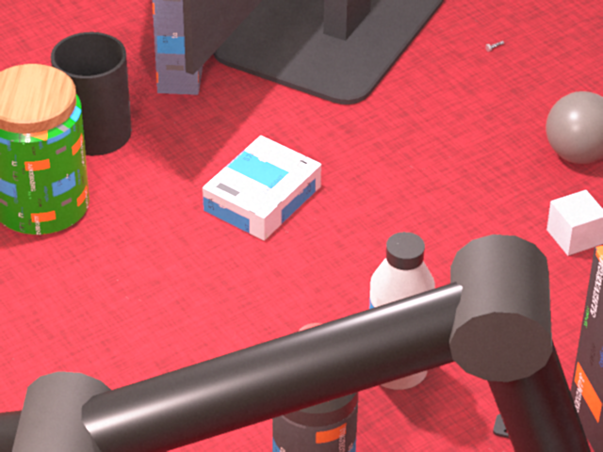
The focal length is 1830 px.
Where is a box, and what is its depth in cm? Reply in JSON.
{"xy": [262, 187], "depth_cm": 162.8}
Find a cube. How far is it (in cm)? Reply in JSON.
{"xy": [576, 222], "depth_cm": 158.9}
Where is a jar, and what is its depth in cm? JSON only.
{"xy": [40, 151], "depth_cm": 155.0}
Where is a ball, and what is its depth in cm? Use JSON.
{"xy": [577, 127], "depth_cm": 165.5}
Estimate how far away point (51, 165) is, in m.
1.56
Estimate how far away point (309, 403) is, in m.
1.08
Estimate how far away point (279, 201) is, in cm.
161.5
